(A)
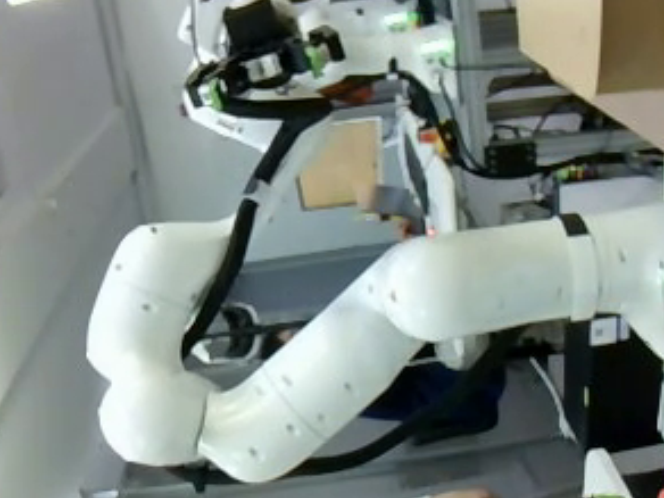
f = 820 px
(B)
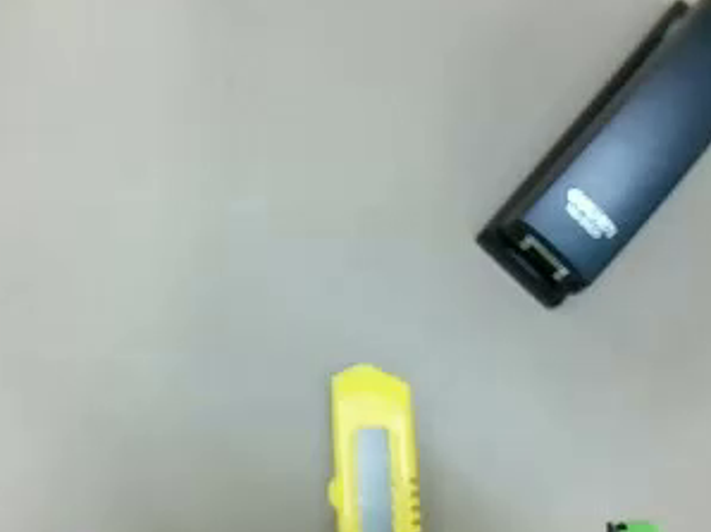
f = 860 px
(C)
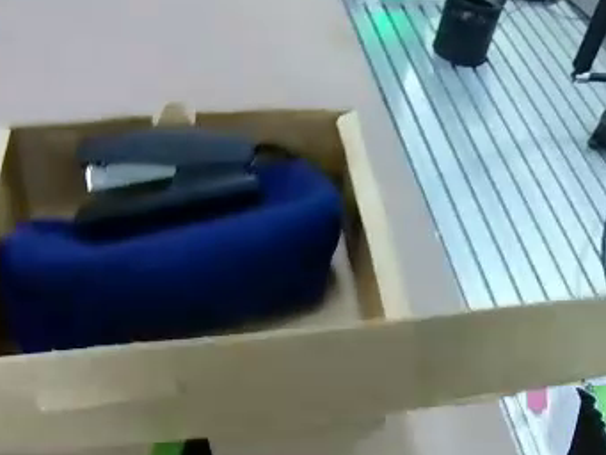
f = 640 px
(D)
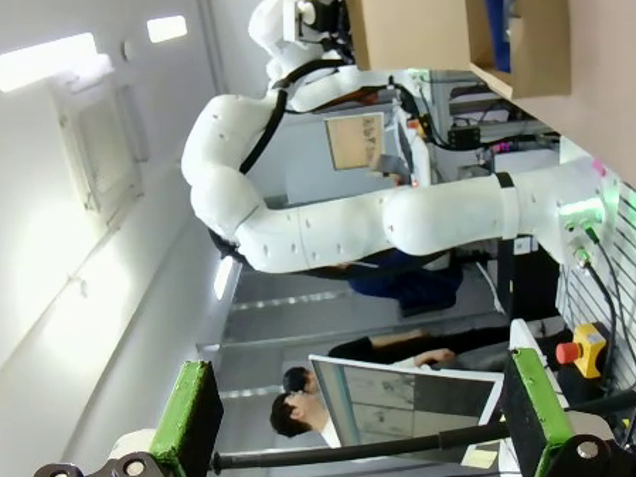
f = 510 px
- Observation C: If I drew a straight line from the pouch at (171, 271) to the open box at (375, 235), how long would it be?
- It comes to 0.12 m.
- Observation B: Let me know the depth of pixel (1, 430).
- Estimated at 0.23 m.
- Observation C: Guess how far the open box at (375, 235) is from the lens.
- About 0.36 m.
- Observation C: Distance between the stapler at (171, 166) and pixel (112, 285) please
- Around 0.09 m, point to point.
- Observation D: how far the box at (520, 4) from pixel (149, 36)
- ~3.75 m
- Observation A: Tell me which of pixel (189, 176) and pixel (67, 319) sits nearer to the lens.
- Pretty sure it's pixel (67, 319).
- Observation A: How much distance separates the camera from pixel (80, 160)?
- Roughly 4.58 m from the viewpoint.
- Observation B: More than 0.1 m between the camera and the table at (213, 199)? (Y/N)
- Y
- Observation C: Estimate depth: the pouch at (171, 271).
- 0.35 m or so.
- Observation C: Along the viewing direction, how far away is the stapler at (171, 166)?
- Looks like 0.40 m.
